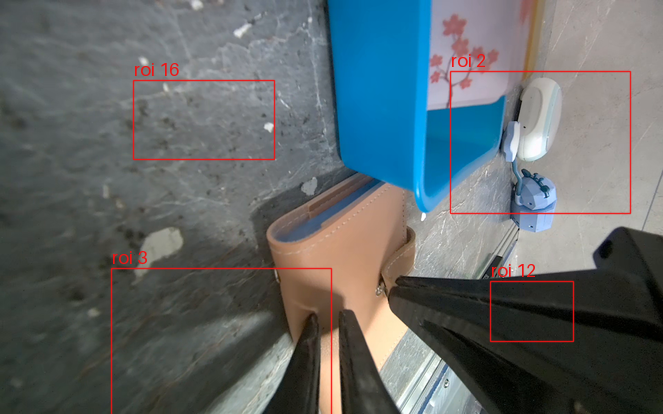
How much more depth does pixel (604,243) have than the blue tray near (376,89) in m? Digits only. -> 0.025
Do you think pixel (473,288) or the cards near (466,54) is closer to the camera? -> cards near (466,54)
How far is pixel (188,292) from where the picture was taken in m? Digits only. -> 0.067
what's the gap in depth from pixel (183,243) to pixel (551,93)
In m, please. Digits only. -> 0.234
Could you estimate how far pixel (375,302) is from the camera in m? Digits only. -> 0.116
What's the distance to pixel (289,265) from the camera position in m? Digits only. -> 0.076
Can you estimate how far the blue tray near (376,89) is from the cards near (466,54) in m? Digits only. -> 0.028
